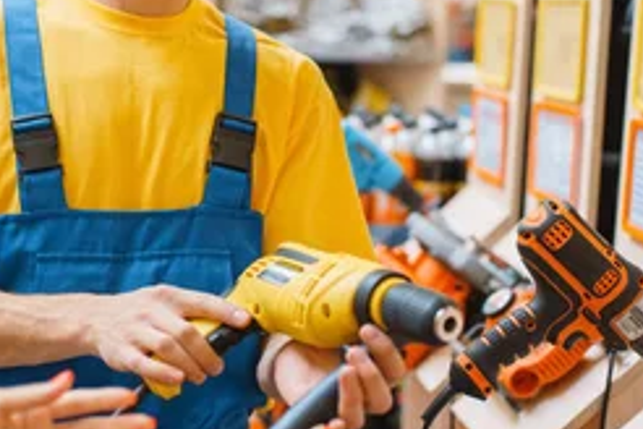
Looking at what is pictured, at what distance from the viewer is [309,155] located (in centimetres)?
187

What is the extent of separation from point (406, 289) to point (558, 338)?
478mm

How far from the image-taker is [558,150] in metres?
2.64

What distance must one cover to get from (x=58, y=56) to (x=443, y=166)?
2173mm

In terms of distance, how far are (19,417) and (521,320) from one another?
2.62ft

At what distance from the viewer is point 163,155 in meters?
1.73

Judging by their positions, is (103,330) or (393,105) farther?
(393,105)

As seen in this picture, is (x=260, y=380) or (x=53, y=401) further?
(x=260, y=380)

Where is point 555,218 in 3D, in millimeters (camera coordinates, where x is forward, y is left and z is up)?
(1666, -317, -4)

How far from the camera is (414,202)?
3.41 metres

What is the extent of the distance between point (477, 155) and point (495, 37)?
1.15 feet

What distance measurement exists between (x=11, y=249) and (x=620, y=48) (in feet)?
4.80

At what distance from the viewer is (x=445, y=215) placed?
3303 millimetres

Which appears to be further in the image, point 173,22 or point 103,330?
point 173,22

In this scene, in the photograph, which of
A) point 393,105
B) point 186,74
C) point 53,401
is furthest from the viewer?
point 393,105

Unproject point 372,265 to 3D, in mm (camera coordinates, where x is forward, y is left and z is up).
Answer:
(1562, -65, -66)

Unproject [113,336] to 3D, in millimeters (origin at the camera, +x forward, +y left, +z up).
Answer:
(1482, 262, -154)

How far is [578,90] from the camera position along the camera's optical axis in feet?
8.21

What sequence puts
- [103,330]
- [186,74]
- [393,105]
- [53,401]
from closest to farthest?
[53,401] → [103,330] → [186,74] → [393,105]

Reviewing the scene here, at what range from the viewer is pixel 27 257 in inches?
65.4

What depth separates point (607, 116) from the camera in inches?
102

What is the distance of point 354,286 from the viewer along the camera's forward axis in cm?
148

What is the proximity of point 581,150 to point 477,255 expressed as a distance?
0.35 metres
